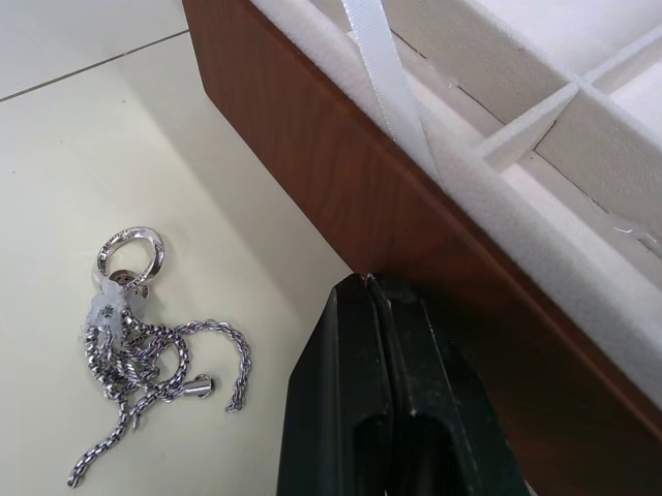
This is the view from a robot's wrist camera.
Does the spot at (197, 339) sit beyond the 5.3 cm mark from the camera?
Yes
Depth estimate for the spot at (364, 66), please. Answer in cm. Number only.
6.8
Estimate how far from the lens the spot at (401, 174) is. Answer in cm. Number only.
6.9
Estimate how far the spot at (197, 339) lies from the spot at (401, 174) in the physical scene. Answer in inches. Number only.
2.9
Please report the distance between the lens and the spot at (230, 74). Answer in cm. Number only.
11.5
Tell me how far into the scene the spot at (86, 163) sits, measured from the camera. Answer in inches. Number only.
5.3
